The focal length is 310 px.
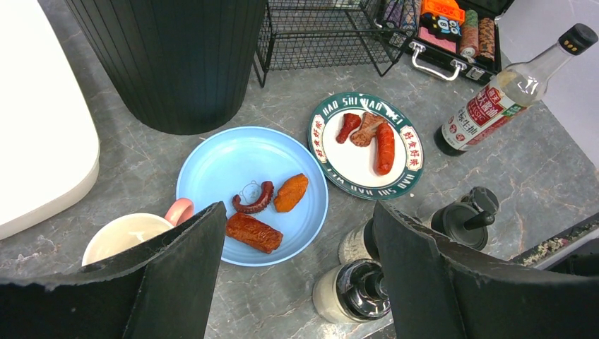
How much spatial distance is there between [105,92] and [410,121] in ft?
1.661

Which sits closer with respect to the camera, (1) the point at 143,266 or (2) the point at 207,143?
(1) the point at 143,266

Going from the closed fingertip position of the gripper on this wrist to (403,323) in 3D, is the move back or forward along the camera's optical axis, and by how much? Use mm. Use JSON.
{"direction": "back", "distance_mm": 43}

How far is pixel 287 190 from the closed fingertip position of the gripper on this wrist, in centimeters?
27.4

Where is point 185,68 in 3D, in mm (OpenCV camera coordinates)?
(-126, -109, 322)

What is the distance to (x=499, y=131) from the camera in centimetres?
61.8

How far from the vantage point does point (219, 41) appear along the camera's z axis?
1.010ft

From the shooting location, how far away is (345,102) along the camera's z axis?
0.527 m

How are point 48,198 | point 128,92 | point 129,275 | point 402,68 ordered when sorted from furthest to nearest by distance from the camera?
point 402,68, point 128,92, point 48,198, point 129,275

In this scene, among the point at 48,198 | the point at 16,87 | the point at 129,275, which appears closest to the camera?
the point at 129,275

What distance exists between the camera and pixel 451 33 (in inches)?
26.03

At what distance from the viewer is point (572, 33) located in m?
0.353

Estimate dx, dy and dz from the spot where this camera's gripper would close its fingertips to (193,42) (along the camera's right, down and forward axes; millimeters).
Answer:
(-106, -142, 145)

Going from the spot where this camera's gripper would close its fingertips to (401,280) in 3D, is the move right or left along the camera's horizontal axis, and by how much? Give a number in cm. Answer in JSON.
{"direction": "right", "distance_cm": 3.7}

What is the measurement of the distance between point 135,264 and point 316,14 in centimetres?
66.2

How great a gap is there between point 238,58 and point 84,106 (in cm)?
18.2

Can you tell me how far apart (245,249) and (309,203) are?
10.8 centimetres

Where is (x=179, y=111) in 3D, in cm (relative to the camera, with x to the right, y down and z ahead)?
(-16.0, -7.6, 39.2)

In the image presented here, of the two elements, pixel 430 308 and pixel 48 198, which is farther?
pixel 48 198

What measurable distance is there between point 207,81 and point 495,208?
389mm

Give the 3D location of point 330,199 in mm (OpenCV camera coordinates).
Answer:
(39, 43, 457)

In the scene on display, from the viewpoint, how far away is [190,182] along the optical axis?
40.1 centimetres

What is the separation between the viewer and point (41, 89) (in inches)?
16.21

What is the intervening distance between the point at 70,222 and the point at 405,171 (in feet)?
1.533

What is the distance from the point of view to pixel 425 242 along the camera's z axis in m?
0.091

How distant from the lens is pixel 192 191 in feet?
1.315

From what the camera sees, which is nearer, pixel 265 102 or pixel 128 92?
pixel 128 92
